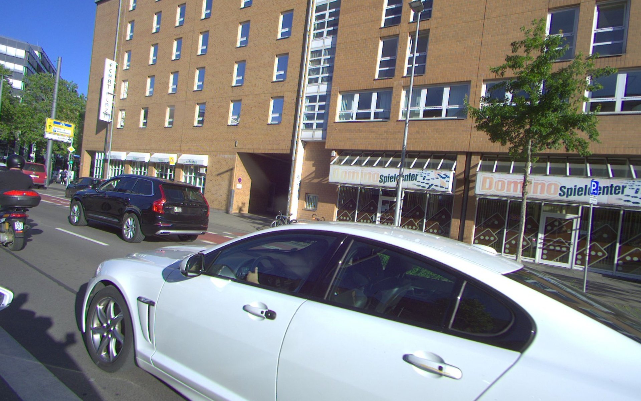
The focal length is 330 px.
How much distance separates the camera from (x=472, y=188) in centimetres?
1606

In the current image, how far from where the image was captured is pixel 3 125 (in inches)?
2418

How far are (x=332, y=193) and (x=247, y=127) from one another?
26.6 ft

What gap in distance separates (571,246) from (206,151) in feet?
76.2

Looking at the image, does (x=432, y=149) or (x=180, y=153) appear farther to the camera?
(x=180, y=153)

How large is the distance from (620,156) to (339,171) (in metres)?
12.2

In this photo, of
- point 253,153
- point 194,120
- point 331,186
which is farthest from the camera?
point 194,120

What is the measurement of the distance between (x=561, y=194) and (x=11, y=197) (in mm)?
16871

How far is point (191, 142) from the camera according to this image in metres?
26.3

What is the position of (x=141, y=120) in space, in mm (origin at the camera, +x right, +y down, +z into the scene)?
(-16623, -7884, 30267)

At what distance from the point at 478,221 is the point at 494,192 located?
5612mm

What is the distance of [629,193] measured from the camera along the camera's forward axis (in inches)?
481

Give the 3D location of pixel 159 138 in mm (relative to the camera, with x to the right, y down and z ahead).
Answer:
(-14002, -5911, 28452)

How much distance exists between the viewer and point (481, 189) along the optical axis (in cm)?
1479

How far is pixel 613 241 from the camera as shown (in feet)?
44.2

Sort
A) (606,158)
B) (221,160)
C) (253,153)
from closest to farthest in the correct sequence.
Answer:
(606,158), (253,153), (221,160)

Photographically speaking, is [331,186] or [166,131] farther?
[166,131]

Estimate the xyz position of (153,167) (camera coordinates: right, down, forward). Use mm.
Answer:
(-14713, -3554, 28836)

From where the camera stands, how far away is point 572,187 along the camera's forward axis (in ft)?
42.9

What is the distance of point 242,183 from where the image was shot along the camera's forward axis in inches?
960

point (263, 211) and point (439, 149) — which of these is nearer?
point (439, 149)

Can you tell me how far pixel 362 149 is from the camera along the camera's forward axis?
60.5 feet

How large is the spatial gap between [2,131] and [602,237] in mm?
85542
